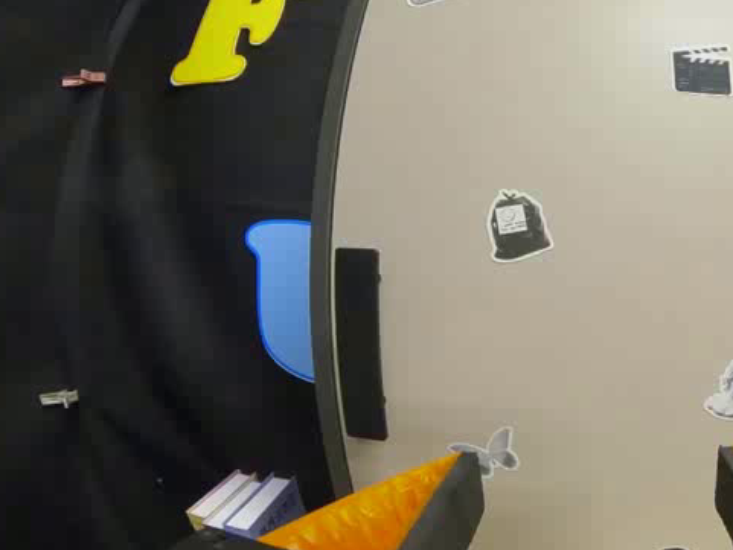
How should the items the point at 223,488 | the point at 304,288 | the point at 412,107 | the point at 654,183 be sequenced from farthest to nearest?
the point at 304,288 > the point at 223,488 > the point at 412,107 > the point at 654,183

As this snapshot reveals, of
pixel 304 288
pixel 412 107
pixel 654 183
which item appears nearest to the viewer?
pixel 654 183

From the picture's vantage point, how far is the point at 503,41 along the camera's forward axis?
298 mm

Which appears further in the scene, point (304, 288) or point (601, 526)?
point (304, 288)

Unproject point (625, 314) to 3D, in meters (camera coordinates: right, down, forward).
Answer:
(0.156, 0.030, 0.274)

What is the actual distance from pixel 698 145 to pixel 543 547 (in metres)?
0.348

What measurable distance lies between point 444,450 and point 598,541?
138 mm

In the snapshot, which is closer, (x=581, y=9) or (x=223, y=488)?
(x=581, y=9)

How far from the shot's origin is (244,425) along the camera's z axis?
875 millimetres

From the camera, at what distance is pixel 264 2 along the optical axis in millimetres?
833

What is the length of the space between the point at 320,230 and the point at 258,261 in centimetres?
53.6

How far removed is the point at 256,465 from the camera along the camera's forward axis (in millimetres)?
877

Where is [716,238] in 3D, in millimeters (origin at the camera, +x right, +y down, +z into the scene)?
(212, -25, 250)

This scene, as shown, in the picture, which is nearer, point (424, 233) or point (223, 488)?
point (424, 233)

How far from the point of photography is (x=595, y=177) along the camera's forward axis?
278mm

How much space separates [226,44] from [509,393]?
0.878 m

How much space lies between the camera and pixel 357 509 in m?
0.120

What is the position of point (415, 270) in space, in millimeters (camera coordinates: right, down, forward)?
(31, -3, 321)

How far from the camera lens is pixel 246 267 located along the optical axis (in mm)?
860

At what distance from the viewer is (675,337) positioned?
0.263m

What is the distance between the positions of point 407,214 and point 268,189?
57.3 centimetres

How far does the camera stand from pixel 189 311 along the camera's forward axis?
884mm

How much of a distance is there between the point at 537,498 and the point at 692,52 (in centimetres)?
37.4
